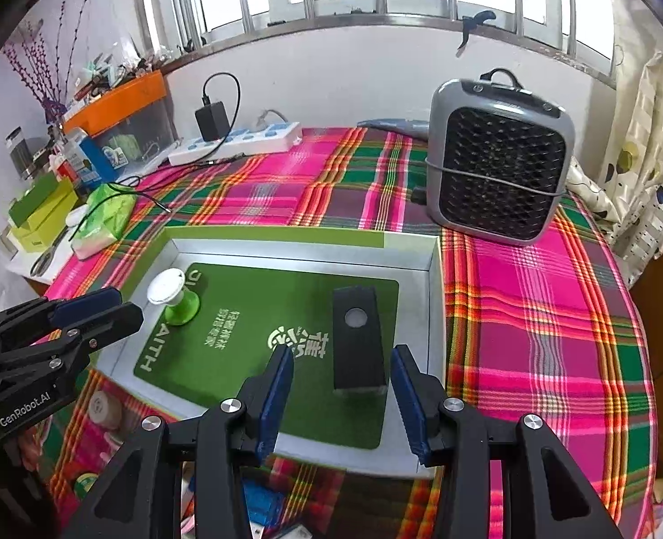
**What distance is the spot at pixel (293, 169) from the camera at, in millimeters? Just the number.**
339

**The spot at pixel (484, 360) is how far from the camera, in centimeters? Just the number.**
14.7

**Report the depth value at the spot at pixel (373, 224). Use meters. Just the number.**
0.245

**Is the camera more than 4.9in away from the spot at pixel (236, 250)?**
Yes.

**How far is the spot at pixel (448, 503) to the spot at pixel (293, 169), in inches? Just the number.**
14.1

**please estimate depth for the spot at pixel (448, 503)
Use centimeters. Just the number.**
3.9

